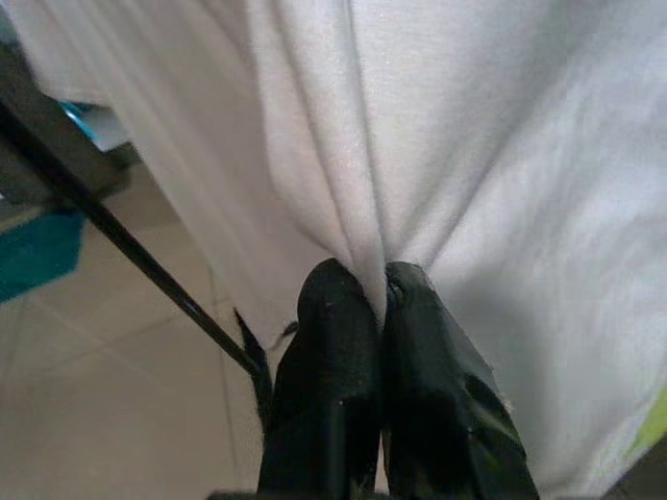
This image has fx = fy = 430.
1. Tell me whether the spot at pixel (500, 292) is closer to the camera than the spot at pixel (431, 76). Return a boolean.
false
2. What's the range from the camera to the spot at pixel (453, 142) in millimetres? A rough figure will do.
around 95 mm
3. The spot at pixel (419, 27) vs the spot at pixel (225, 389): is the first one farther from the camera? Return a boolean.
false
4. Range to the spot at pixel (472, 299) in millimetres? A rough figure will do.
around 114 mm
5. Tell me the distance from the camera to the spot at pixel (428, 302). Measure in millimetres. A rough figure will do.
around 71 mm
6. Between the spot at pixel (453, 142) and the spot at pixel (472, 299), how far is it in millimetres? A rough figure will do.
around 43 mm
